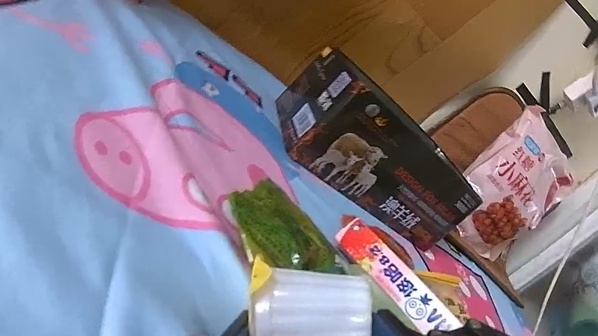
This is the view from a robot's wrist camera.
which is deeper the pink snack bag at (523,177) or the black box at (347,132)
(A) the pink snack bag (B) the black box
A
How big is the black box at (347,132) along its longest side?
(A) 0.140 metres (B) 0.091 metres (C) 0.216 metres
C
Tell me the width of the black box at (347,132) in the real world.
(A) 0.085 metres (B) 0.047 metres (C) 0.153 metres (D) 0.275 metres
A
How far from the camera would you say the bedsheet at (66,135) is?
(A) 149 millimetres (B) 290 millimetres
A
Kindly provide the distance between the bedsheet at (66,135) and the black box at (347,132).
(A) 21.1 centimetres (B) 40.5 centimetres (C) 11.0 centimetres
A
